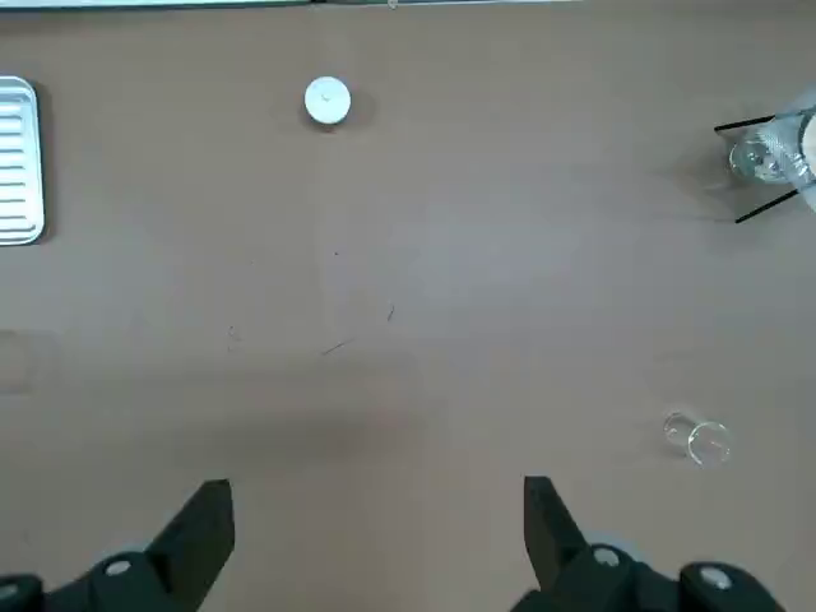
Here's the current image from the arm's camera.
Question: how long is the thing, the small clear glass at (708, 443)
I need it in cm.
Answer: ~9.4 cm

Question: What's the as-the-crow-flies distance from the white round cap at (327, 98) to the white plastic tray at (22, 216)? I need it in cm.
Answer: ~40.0 cm

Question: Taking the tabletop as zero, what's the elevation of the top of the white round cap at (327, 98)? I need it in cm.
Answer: ~4.4 cm

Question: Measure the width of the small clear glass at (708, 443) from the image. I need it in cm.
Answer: ~5.1 cm

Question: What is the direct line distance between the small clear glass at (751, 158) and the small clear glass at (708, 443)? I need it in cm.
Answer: ~35.4 cm

